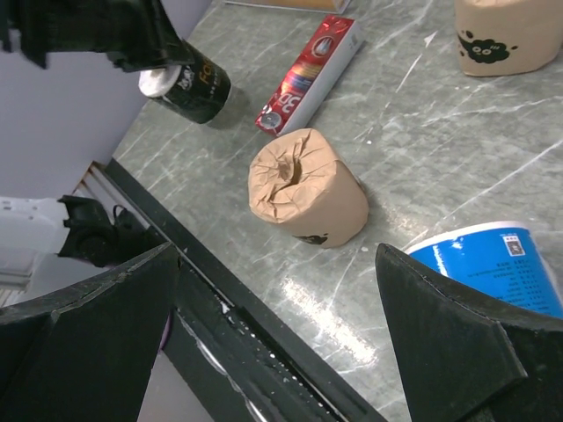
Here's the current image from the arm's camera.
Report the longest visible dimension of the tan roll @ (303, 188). 14.8 cm
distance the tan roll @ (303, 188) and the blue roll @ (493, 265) 17.3 cm
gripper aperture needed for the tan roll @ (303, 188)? 9.6 cm
